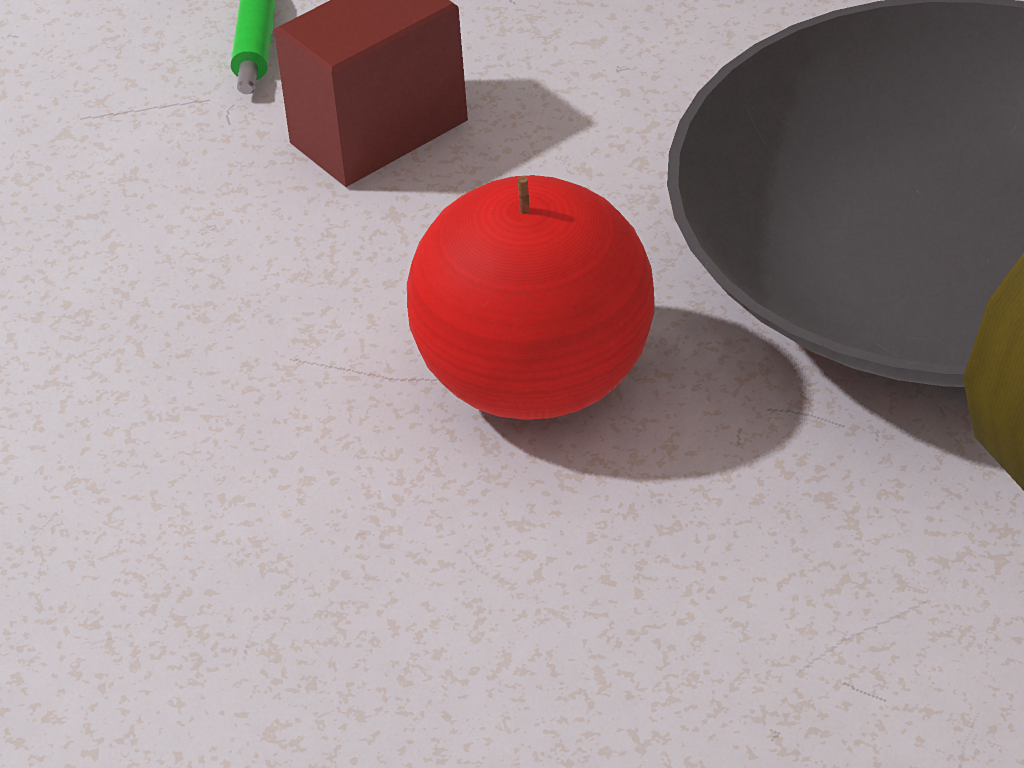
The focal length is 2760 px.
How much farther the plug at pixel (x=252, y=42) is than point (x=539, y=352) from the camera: 143mm.
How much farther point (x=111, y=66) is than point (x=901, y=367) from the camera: 159mm.
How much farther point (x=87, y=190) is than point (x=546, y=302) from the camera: 118mm.
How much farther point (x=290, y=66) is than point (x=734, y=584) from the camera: 105mm.
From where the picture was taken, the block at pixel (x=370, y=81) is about 772mm away.
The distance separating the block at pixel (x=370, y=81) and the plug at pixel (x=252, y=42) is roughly 67mm.
